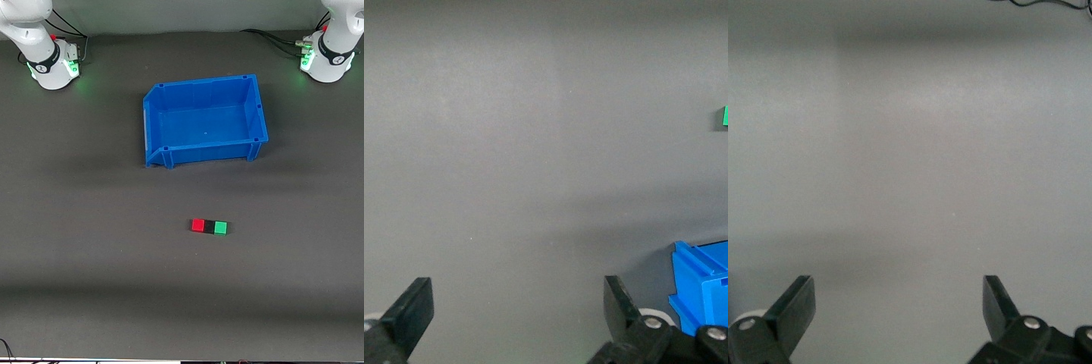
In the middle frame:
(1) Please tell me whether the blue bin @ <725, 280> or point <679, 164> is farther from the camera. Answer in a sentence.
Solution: Comparing how far the blue bin @ <725, 280> and point <679, 164> are from the camera, the farther is point <679, 164>.
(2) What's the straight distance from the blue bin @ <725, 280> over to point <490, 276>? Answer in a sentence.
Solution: In the real scene, the blue bin @ <725, 280> and point <490, 276> are separated by 0.416m, point to point.
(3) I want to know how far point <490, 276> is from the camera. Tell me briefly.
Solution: Point <490, 276> has a depth from the camera of 0.597m.
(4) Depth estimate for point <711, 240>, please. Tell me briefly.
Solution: From the viewpoint of this photo, point <711, 240> is 0.596m away.
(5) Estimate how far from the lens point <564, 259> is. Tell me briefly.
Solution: The photo places point <564, 259> at a depth of 0.595m.
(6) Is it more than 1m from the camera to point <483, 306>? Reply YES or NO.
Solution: NO
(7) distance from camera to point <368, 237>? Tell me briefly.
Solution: The estimated depth of point <368, 237> from the camera is 0.574m.
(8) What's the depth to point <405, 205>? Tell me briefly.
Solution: From the viewpoint of this photo, point <405, 205> is 0.565m away.
